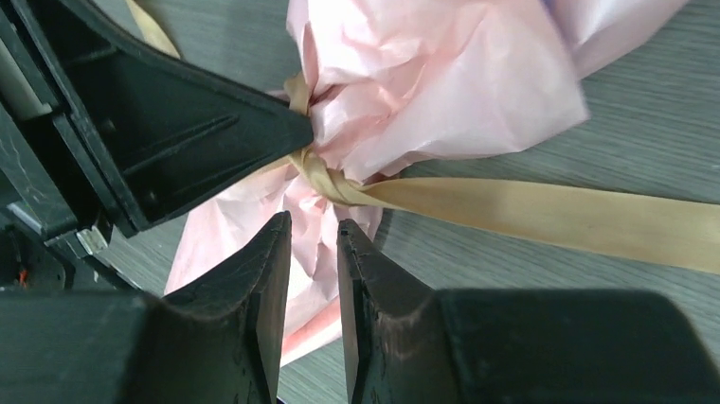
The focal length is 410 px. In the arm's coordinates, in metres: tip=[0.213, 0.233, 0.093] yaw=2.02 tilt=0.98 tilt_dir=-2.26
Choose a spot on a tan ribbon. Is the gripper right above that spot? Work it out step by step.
Tan ribbon: pixel (632, 226)
Where the gripper would land: (397, 206)
Offset right in the picture ~ 0.102 m
Offset up in the picture ~ -0.003 m
Picture right, in the arm's axes = (cos(yaw), sin(yaw)) = (cos(2.02), sin(2.02)) = (-0.434, 0.901)
Picture up, in the arm's axes = (-sin(yaw), cos(yaw)) = (-0.901, -0.434)
Move = offset right * picture right + offset up * picture up = 0.102 * (-0.434, 0.901) + (-0.003) * (-0.901, -0.434) = (-0.042, 0.093) m
New position = tip + move = (0.213, 0.233) + (-0.042, 0.093) = (0.171, 0.326) m
Length of the move = sqrt((-0.042)**2 + 0.093**2) = 0.102 m
Lined up (within 0.02 m)? 0.102 >= 0.02, so no
